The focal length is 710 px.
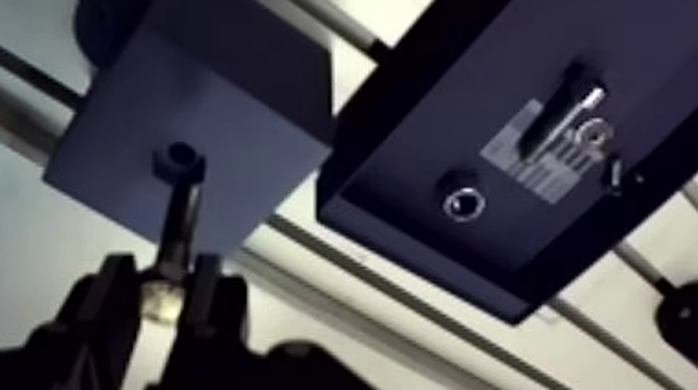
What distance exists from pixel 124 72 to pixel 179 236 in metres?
0.062

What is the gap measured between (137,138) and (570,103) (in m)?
0.173

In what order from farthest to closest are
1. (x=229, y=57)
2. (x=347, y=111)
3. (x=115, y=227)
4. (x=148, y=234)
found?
(x=115, y=227) → (x=347, y=111) → (x=148, y=234) → (x=229, y=57)

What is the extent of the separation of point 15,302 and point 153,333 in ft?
0.263

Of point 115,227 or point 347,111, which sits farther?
point 115,227

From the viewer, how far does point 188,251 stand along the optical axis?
0.179 m

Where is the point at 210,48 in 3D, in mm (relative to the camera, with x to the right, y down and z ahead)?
(-44, -47, 219)

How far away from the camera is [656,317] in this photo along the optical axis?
38.9 cm

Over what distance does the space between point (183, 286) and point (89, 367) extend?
0.142 feet

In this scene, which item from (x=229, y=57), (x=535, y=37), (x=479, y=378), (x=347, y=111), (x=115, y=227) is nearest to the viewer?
(x=229, y=57)

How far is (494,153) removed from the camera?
30.8cm

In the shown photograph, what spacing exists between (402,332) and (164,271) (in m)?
0.245

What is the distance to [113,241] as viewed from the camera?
1.084ft

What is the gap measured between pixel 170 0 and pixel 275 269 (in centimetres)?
17.1

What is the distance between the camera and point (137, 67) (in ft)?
0.685

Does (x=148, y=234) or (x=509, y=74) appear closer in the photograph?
(x=148, y=234)

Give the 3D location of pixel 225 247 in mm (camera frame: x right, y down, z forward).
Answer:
(-45, 19, 254)

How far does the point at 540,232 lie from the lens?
339mm

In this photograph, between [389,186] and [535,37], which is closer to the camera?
[535,37]

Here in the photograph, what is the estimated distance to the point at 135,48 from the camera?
0.204 metres

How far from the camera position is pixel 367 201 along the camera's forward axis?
1.023 feet

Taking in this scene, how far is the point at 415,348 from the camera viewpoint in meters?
0.400

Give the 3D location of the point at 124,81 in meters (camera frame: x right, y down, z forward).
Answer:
(-0.070, -0.036, 0.211)
